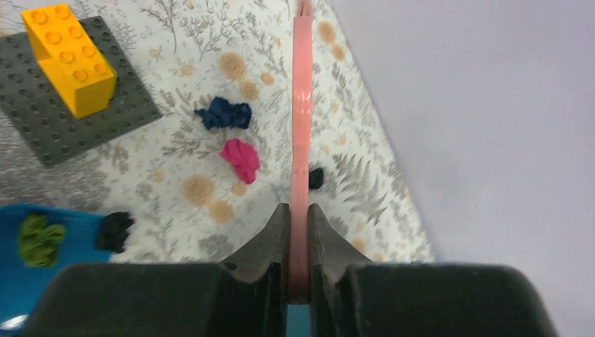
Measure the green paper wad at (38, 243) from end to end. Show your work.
Real span ≈ 4.5 cm
Opposite edges: (31, 267), (46, 219)
Span in pixels = √((46 − 31)² + (267 − 219)²) = 50 px
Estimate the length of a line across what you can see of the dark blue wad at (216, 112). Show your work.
Real span ≈ 7.4 cm
Opposite edges: (194, 113), (251, 112)
Span in pixels = √((251 − 194)² + (113 − 112)²) = 57 px
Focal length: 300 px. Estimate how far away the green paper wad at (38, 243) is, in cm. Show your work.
Depth = focal length × real span ÷ span in pixels = 300 × 4.5 ÷ 50 = 27.0 cm
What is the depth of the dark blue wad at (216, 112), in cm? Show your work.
Depth = focal length × real span ÷ span in pixels = 300 × 7.4 ÷ 57 = 38.9 cm
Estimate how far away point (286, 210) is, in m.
0.13
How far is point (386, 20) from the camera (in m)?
0.49
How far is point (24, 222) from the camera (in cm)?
28.3
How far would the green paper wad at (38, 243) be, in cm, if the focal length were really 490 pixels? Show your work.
Depth = focal length × real span ÷ span in pixels = 490 × 4.5 ÷ 50 = 44.1 cm
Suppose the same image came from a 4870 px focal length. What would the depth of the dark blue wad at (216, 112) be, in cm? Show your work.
Depth = focal length × real span ÷ span in pixels = 4870 × 7.4 ÷ 57 = 632.2 cm
